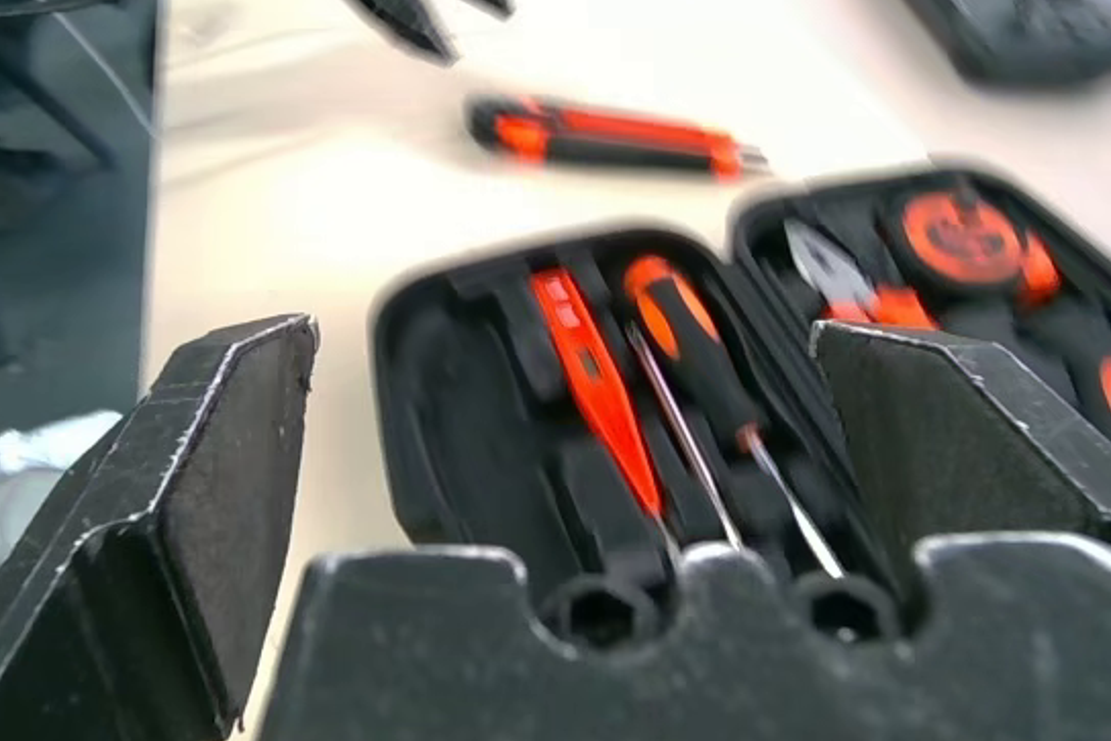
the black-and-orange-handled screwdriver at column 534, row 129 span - 14.7 centimetres
